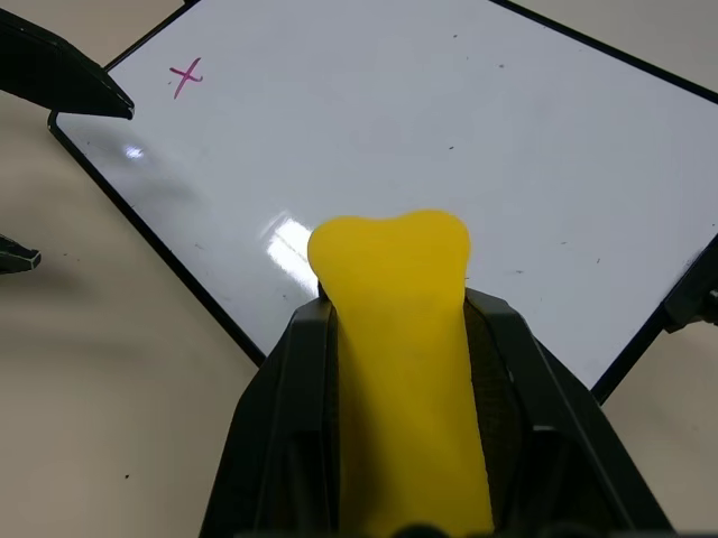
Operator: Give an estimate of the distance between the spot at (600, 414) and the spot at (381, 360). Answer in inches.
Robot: ~1.6in.
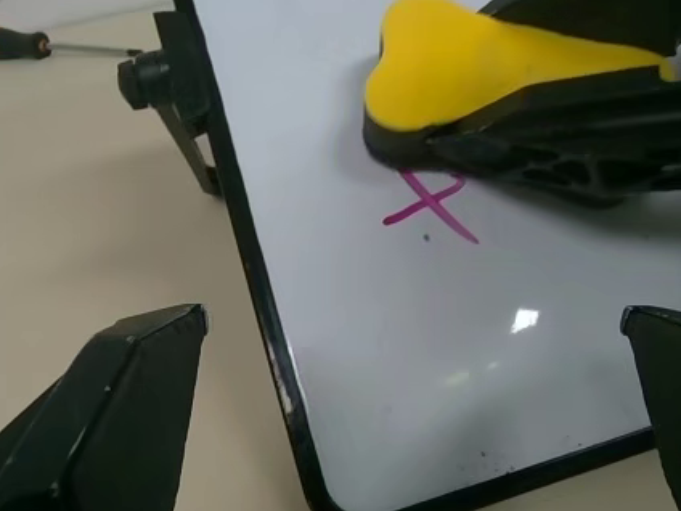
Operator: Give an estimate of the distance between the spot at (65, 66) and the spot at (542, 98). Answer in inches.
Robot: ~12.5in.
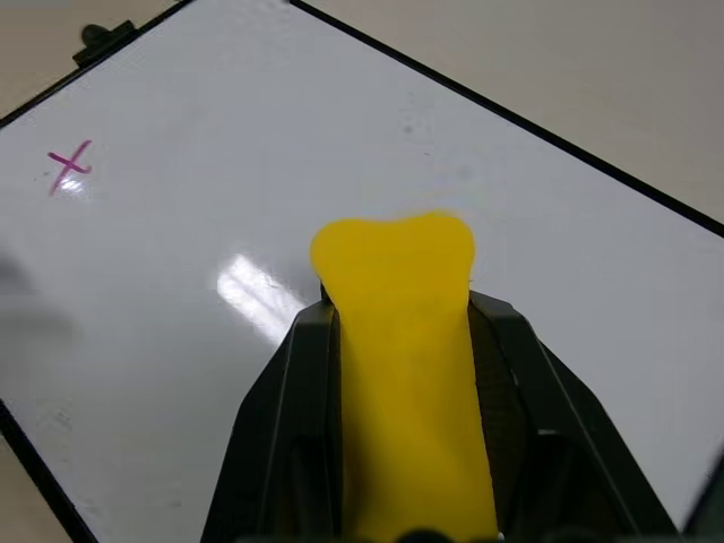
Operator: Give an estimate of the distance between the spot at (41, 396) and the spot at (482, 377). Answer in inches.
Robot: ~5.4in.
